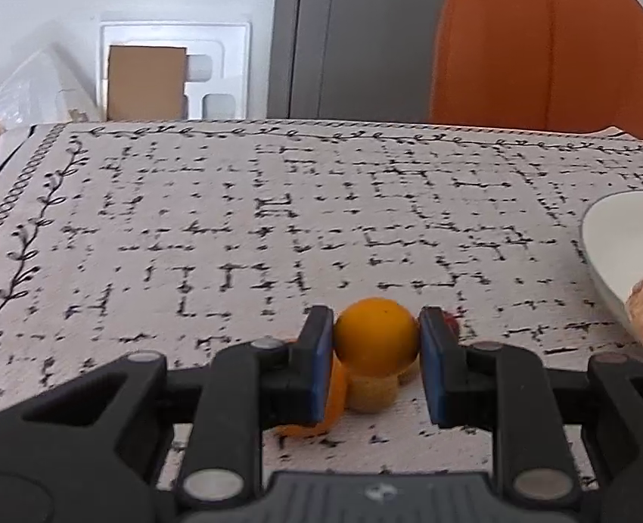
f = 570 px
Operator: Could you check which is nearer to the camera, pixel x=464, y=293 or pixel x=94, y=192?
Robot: Pixel x=464, y=293.
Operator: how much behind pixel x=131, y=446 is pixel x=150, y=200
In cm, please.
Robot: 30.4 centimetres.
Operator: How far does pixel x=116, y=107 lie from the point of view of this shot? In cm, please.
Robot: 160.4 centimetres.
